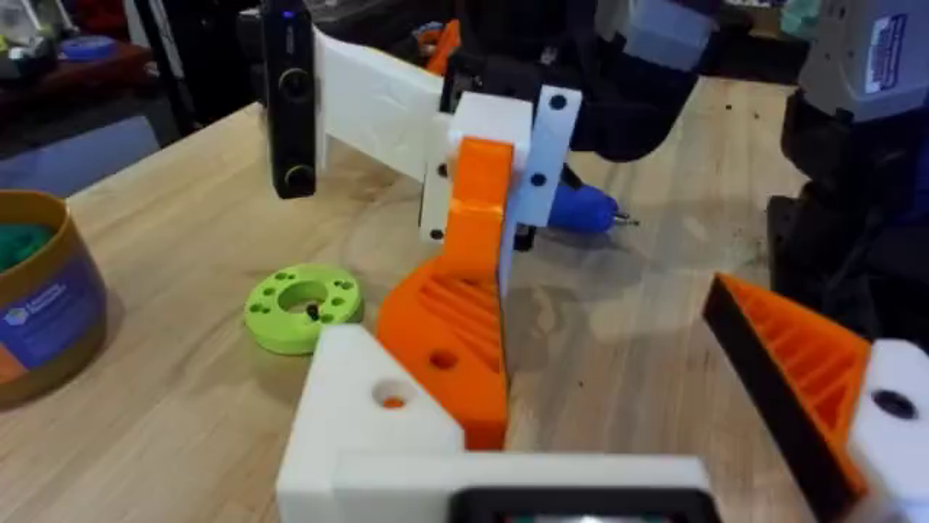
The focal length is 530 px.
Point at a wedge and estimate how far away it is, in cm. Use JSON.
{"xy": [463, 327], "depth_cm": 16.5}
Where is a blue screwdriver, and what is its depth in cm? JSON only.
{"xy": [584, 214], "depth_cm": 47.7}
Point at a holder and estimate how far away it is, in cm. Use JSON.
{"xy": [295, 330], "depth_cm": 37.8}
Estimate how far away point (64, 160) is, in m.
1.30
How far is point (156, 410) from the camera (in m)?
0.35
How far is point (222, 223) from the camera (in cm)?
52.8
